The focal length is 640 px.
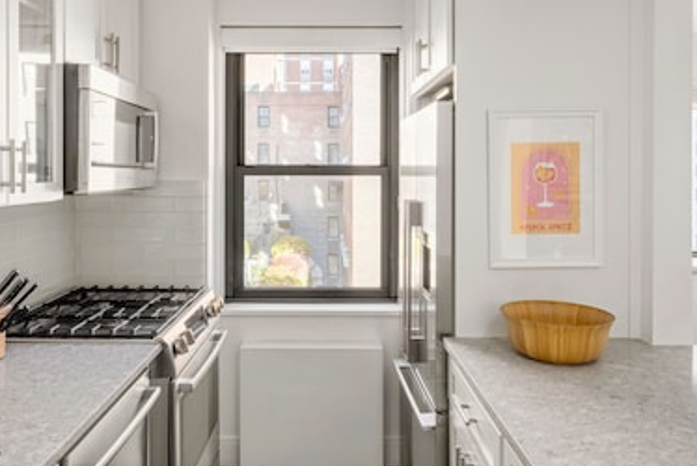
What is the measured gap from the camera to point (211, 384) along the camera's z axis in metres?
2.80

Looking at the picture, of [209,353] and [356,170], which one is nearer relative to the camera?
[209,353]

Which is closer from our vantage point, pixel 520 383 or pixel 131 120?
pixel 520 383

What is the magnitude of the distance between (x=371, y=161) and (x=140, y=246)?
4.16ft

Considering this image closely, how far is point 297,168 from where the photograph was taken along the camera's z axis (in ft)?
11.1

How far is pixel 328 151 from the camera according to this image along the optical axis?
3.40 meters

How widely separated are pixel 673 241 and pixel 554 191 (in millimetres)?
412

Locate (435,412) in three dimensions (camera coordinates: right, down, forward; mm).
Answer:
(279, 579, 2125)

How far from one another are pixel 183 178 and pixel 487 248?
58.2 inches

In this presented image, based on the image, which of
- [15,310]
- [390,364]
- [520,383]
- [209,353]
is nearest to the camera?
[520,383]

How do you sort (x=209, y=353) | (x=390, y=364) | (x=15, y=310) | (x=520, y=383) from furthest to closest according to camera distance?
1. (x=390, y=364)
2. (x=209, y=353)
3. (x=15, y=310)
4. (x=520, y=383)

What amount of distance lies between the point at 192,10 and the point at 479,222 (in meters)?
1.69

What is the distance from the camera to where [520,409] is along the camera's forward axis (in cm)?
157

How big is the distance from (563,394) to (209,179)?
188 centimetres

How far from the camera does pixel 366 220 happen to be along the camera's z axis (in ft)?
11.3

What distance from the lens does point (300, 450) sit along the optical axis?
3.05 m

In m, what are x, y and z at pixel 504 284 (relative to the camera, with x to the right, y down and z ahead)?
(0.53, 0.17, 2.22)

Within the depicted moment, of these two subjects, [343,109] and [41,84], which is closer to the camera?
[41,84]

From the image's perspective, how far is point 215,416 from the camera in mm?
2916

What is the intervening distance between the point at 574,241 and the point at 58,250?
209 centimetres

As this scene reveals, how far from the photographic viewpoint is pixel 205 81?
9.53ft

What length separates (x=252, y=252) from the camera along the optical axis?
3399 millimetres

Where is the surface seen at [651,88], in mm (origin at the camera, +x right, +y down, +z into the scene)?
(1008, -484, 2134)
